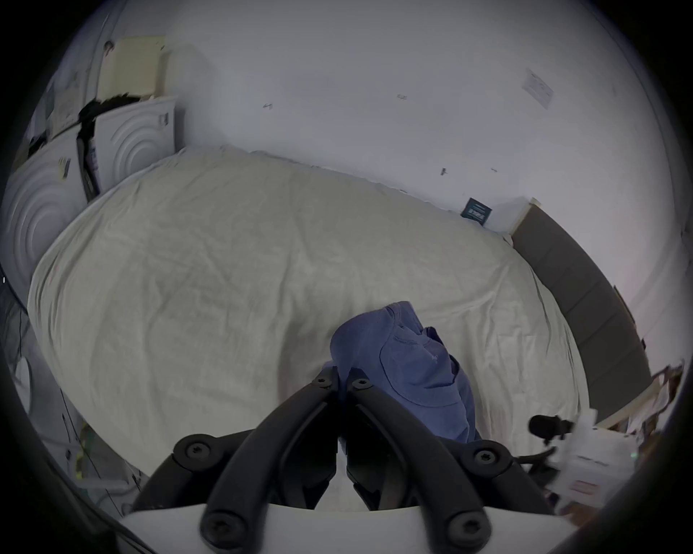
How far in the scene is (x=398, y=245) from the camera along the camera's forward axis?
533 millimetres

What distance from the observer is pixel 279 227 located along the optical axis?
1.456 feet

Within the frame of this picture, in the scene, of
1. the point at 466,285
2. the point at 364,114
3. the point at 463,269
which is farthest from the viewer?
the point at 364,114

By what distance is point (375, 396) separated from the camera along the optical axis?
2.96 inches

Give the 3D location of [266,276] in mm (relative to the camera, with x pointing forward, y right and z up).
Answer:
(341, -139, 4)

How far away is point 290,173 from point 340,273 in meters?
0.544

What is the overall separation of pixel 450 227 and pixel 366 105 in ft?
2.269

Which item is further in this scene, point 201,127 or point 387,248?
point 201,127

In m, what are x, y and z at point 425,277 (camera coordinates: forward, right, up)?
(0.470, 0.187, 0.002)

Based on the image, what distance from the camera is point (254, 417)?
194 mm

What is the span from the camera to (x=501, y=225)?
1.036 m

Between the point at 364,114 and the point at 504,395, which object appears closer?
the point at 504,395

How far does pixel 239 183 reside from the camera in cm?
55.5

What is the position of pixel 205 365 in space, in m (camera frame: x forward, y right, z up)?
(0.213, -0.186, -0.114)

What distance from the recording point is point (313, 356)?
272mm

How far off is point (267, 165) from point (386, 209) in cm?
51.0

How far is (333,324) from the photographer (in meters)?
0.317

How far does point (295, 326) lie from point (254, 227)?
0.257 m

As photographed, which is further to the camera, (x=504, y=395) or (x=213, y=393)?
(x=504, y=395)

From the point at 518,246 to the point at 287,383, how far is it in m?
1.281

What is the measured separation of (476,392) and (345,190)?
723mm

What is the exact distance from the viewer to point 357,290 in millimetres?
379

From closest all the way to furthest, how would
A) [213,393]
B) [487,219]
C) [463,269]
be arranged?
[213,393] → [463,269] → [487,219]
